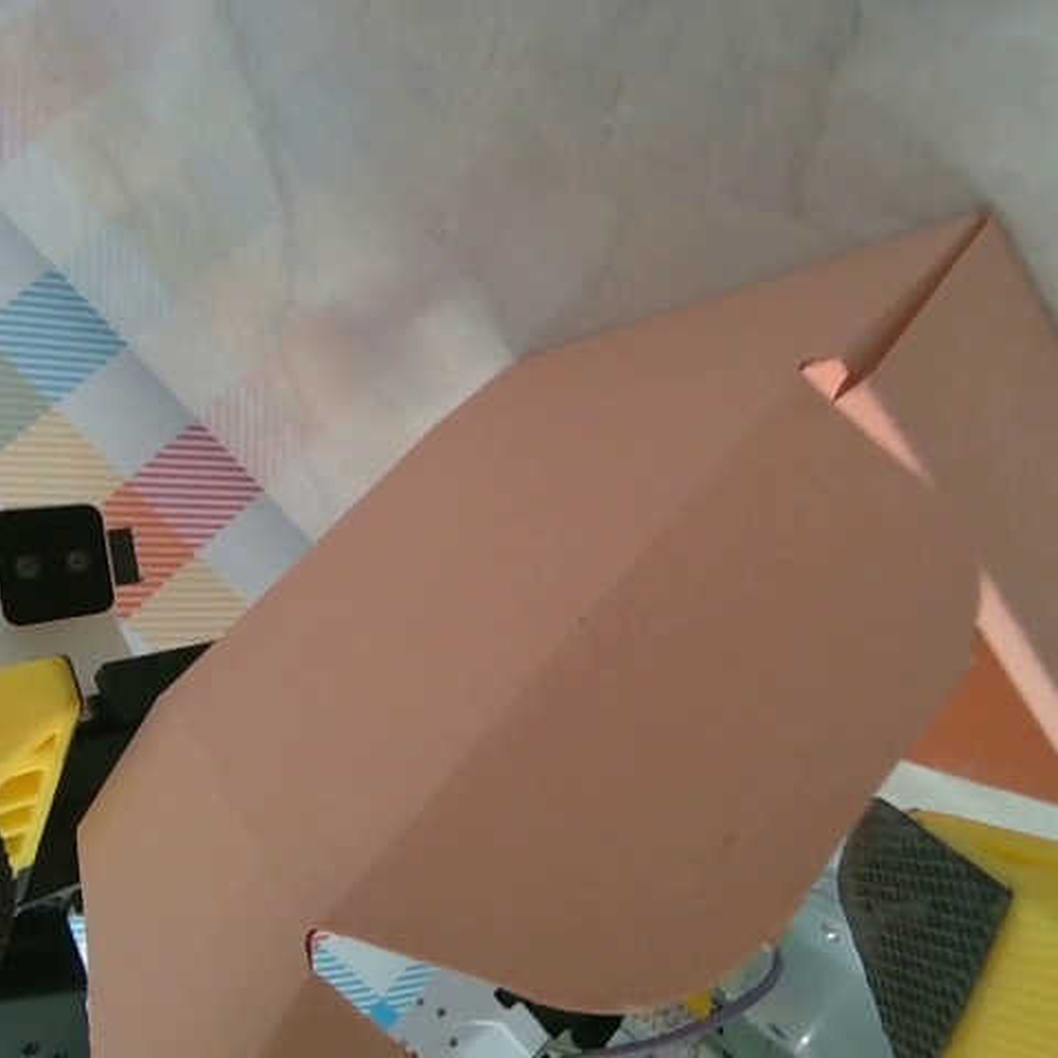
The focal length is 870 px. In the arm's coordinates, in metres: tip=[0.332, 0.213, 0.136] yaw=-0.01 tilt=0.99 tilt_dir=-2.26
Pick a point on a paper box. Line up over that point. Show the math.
Paper box: at (547, 737)
Spot straight below the gripper: (941, 281)
Offset right in the picture ≈ 0.001 m
Offset up in the picture ≈ -0.008 m
Picture right, in the arm's axes = (cos(yaw), sin(yaw)) = (cos(-0.01), sin(-0.01)) = (1.000, -0.010)
Picture up, in the arm's axes = (-sin(yaw), cos(yaw)) = (0.010, 1.000)
Move = offset right * picture right + offset up * picture up = 0.001 * (1.000, -0.010) + (-0.008) * (0.010, 1.000) = (0.001, -0.008) m
Target = tip + move = (0.332, 0.213) + (0.001, -0.008) = (0.333, 0.205) m
Distance to move = sqrt(0.001^2 + (-0.008)^2) = 0.008 m
Lined up before the move (within 0.02 m)? 0.008 < 0.02, so yes
